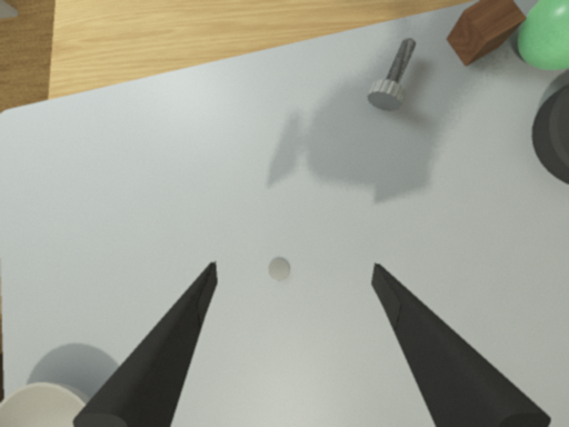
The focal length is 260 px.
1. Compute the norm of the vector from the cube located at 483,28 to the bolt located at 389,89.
Roughly 7.8 centimetres.
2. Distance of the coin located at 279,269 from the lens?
23.5 centimetres.
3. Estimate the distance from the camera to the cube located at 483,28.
About 19.2 centimetres.
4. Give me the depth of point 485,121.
Roughly 21.6 centimetres.
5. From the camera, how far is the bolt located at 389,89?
Somewhere near 20.3 centimetres.
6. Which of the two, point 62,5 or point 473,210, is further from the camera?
Point 62,5 lies farther out.
